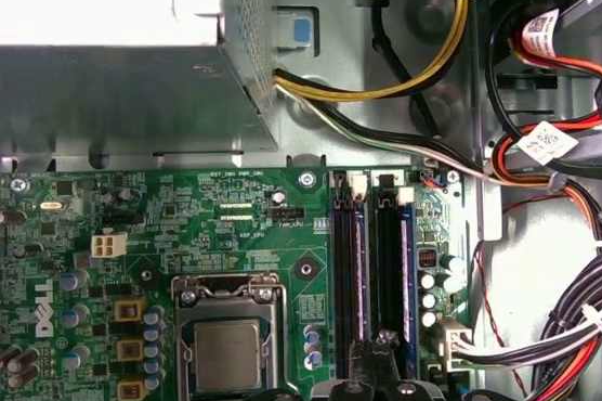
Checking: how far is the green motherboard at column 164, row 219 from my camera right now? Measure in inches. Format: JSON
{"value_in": 8.0}
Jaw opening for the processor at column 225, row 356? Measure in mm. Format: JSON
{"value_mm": 30}
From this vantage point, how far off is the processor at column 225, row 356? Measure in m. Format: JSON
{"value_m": 0.198}
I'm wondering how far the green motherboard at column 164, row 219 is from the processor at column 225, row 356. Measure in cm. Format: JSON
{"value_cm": 7.0}
